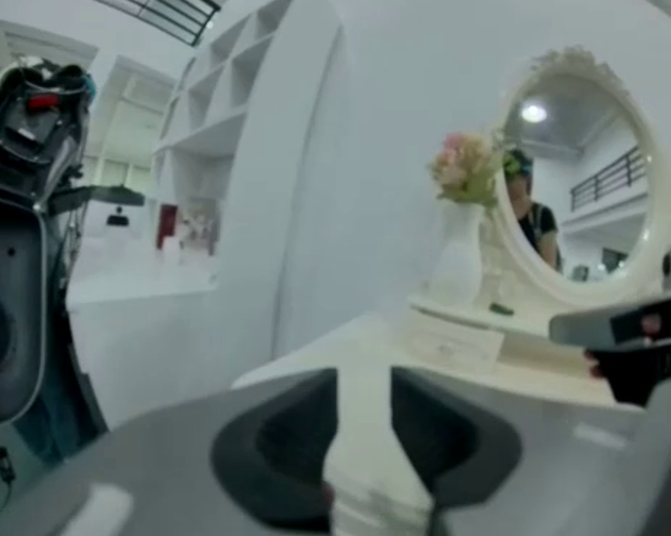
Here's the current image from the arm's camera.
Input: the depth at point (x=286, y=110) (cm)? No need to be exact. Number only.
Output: 60
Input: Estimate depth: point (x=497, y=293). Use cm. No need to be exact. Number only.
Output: 40
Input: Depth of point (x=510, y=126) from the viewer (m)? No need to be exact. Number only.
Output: 0.37
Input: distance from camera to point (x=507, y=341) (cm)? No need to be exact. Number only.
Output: 37
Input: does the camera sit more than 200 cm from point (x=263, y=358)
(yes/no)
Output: No
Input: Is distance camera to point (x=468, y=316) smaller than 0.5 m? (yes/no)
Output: Yes
